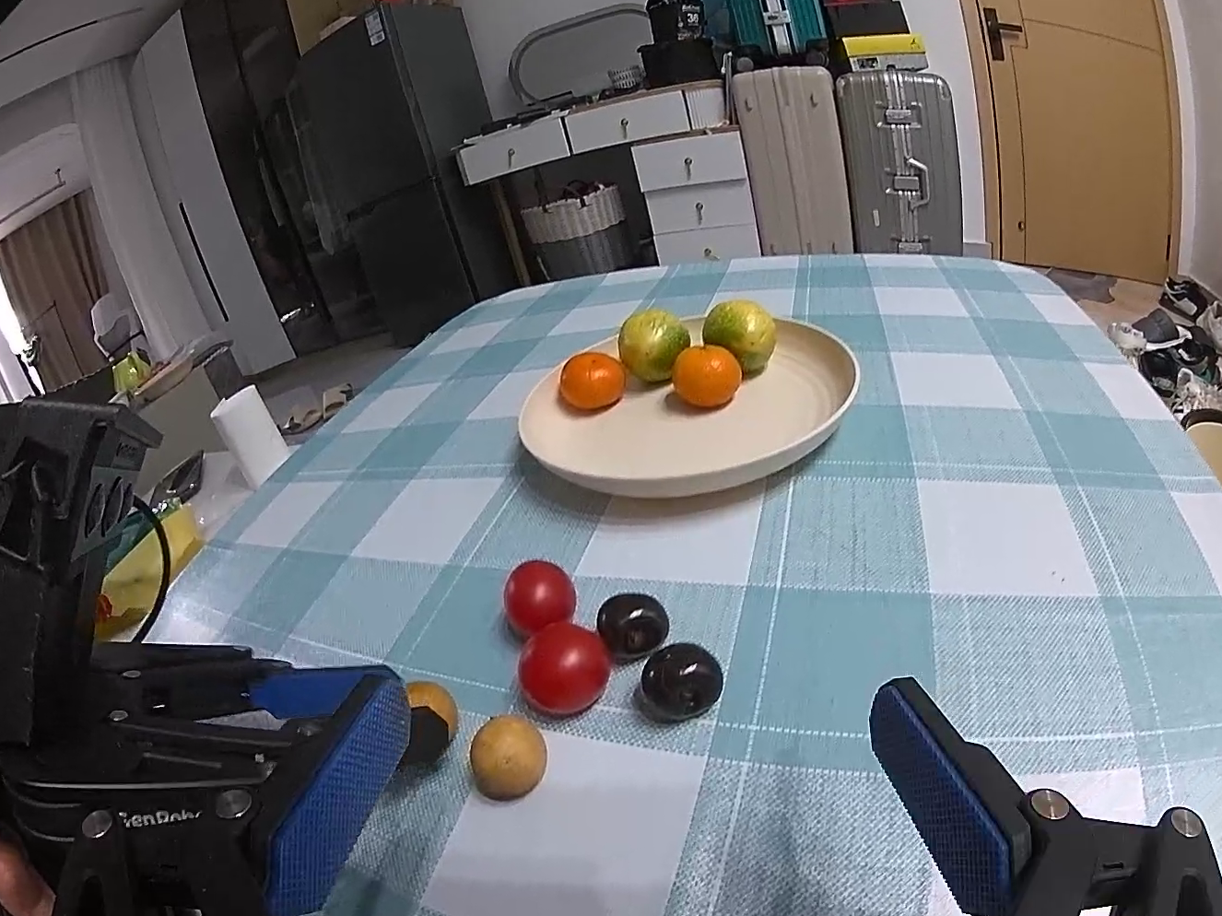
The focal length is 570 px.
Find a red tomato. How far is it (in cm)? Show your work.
Location: (564, 670)
Opposite edges: (521, 652), (605, 687)
Size in the image = √((605 - 521)² + (687 - 652)²) = 91 px
Physical size ≈ 2.8 cm
Distance from the camera = focal length × physical size / size in the image = 570 × 2.8 / 91 = 17.5 cm
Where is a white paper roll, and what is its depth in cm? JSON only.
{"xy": [246, 428], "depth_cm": 54.9}
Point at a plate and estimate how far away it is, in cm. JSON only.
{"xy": [651, 445], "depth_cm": 28.7}
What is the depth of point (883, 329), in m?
0.35
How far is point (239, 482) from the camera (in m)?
0.65
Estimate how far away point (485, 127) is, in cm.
157.0
